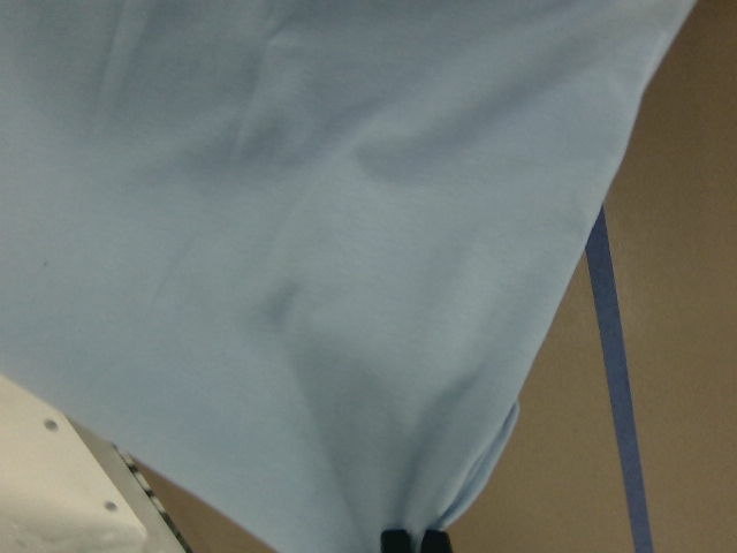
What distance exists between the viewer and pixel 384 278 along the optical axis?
0.601 ft

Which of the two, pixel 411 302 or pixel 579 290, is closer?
pixel 411 302

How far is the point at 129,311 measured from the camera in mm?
191

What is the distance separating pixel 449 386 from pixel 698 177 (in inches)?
4.82

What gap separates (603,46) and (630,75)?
1.3 cm

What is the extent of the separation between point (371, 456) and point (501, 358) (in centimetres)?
6.1

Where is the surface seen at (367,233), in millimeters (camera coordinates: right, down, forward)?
(-1, -14, 176)

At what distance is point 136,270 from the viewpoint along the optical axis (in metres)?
0.186

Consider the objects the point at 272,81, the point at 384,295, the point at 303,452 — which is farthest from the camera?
the point at 303,452

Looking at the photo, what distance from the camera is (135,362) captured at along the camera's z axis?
0.198m

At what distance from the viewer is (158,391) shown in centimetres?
20.2

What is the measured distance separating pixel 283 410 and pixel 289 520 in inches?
1.85

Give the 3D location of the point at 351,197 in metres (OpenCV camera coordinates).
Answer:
(-0.006, -0.025, 0.172)

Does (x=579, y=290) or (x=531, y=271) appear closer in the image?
(x=531, y=271)

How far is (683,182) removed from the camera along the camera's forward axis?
0.201 m

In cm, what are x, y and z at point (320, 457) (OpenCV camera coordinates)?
(-1.9, 7.1, 20.7)

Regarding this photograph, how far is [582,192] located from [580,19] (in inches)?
2.13

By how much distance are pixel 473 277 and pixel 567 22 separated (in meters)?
0.084

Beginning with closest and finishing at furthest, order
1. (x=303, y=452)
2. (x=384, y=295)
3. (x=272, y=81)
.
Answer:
(x=272, y=81) → (x=384, y=295) → (x=303, y=452)

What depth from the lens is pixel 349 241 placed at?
17.6 centimetres

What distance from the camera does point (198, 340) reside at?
196 millimetres

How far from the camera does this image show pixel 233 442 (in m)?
0.209
